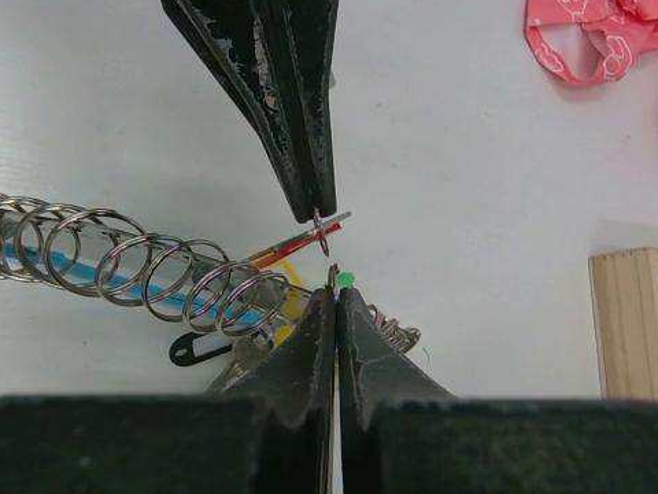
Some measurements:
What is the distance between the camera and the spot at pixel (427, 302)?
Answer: 0.351 m
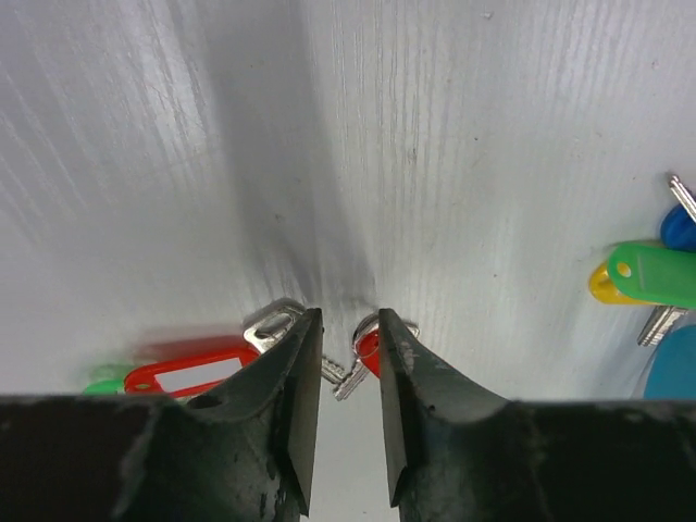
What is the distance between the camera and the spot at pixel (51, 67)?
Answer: 0.093 m
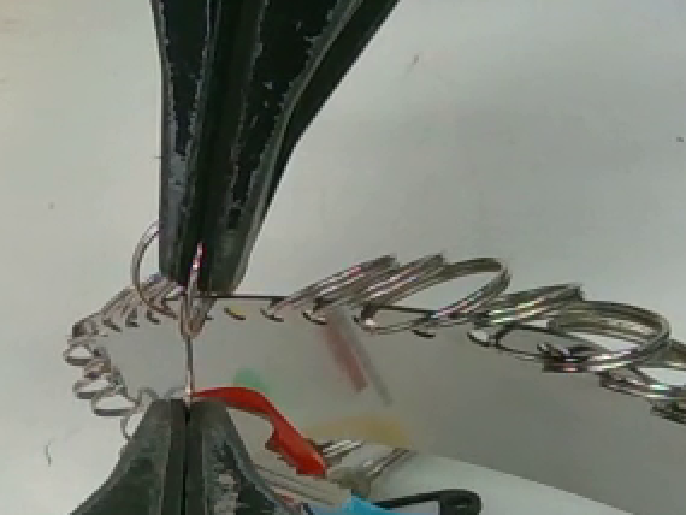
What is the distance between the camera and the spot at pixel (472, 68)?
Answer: 0.374 m
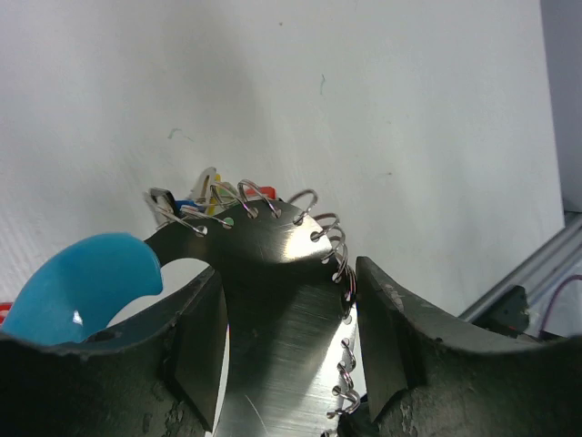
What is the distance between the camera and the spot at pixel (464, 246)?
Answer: 0.417 m
